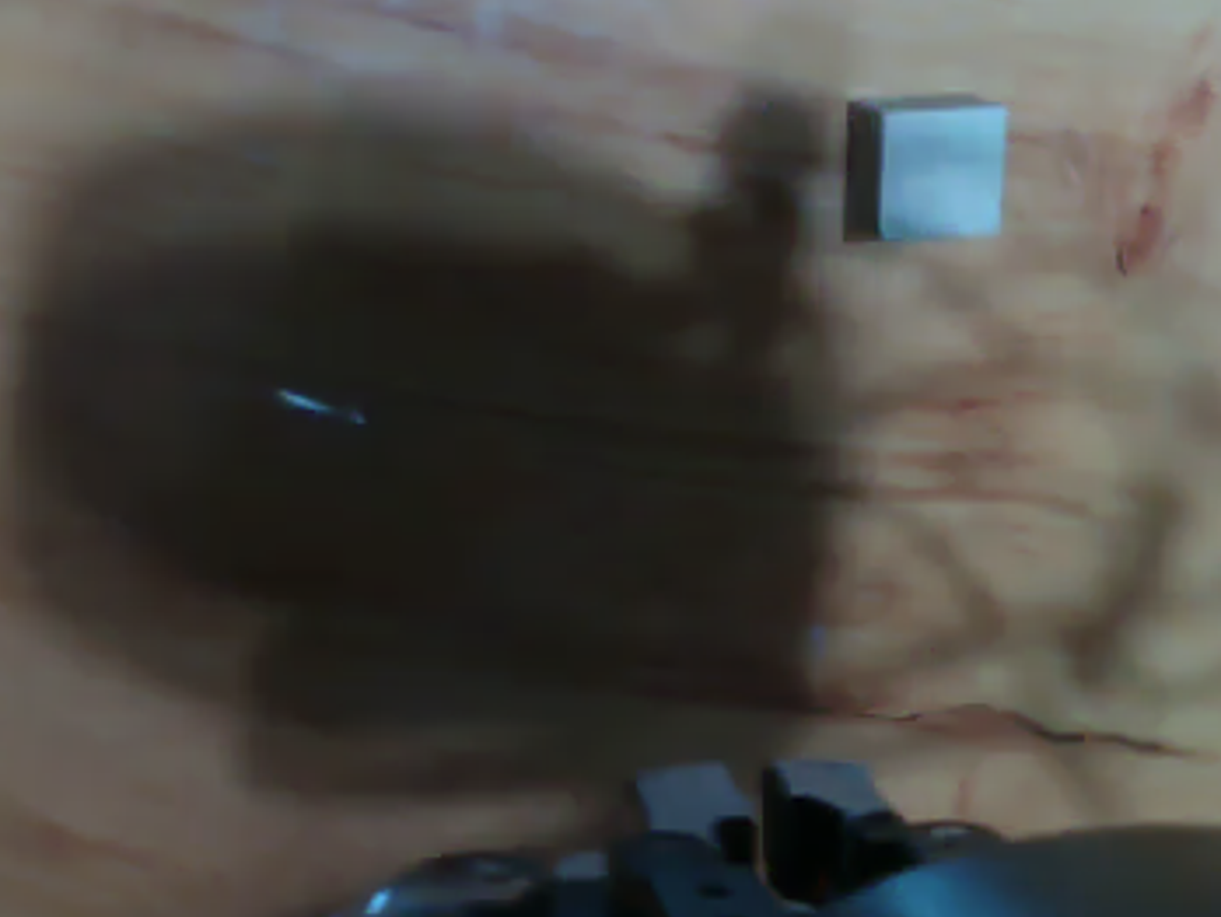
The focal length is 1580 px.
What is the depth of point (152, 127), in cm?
39.0
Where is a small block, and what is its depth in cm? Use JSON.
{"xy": [925, 155], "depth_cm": 37.6}
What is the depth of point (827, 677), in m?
0.447
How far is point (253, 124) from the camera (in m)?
0.391
